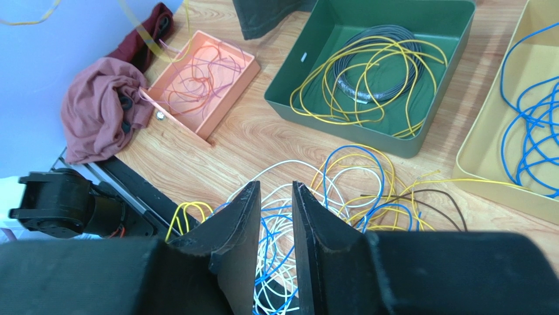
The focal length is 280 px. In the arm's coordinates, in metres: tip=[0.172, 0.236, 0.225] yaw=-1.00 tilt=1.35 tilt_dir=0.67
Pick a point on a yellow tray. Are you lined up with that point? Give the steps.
Yellow tray: pixel (498, 190)
Going straight down, the gripper lands at: (353, 243)
Error right in the image ≈ 0.141 m
Error up in the image ≈ 0.032 m
Image right, in the arm's axes = (cos(yaw), sin(yaw)) = (cos(-1.00), sin(-1.00)) = (0.540, -0.841)
Image up, in the arm's axes = (-sin(yaw), cos(yaw)) = (0.841, 0.540)
Move = error right × image right + error up × image up = 0.141 × (0.540, -0.841) + 0.032 × (0.841, 0.540) = (0.103, -0.101) m
Goal = tip + move = (0.172, 0.236) + (0.103, -0.101) = (0.275, 0.135) m
Length of the move = √(0.103² + (-0.101)²) = 0.144 m
Lined up (within 0.02 m)? 0.144 ≥ 0.02, so no
